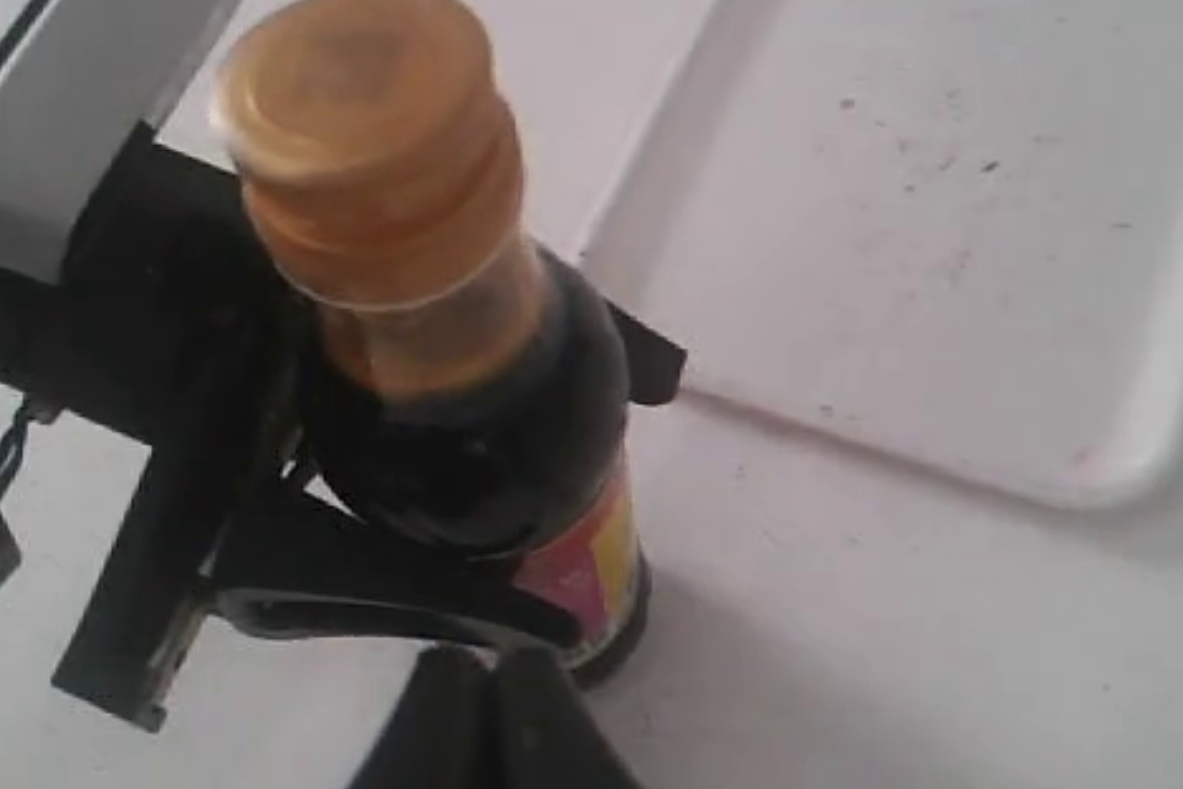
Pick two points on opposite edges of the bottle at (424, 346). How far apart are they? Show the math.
True size ≈ 5.9 cm
Edge pixels: (301, 383), (597, 296)
Apparent size = sqrt((597 - 301)^2 + (383 - 296)^2) = 309 px
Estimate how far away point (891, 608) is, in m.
0.372
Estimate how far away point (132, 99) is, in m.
0.218
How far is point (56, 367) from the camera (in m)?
0.270
